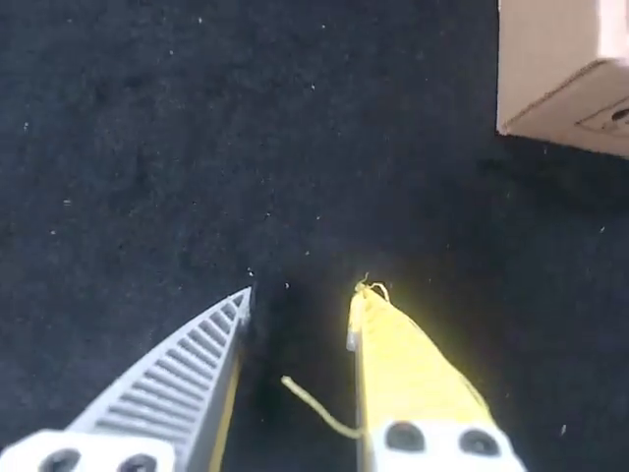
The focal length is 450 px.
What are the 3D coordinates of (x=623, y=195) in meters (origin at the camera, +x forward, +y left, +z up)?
(0.176, -0.126, 0.014)

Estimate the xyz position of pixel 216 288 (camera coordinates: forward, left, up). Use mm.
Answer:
(147, 29, -19)

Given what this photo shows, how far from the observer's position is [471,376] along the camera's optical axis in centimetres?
15.4

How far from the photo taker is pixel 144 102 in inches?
6.06

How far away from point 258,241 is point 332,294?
3.1 centimetres

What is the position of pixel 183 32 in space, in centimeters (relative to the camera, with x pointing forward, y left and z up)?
(16.0, 4.3, 7.0)

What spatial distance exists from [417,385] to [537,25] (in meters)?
0.127

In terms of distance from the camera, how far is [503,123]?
167 millimetres

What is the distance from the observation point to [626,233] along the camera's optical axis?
173 millimetres

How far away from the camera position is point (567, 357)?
0.528 feet

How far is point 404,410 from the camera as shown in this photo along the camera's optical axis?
86 mm

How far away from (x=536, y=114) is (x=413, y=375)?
0.357ft

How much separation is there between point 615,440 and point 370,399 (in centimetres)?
12.7

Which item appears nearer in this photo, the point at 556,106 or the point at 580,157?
the point at 556,106

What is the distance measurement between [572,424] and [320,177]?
124 mm

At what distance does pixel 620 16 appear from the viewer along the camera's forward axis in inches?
4.78

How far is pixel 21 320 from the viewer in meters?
0.137

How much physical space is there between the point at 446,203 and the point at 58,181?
133mm

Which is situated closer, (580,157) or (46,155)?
(46,155)

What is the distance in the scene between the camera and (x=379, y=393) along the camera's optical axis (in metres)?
0.091
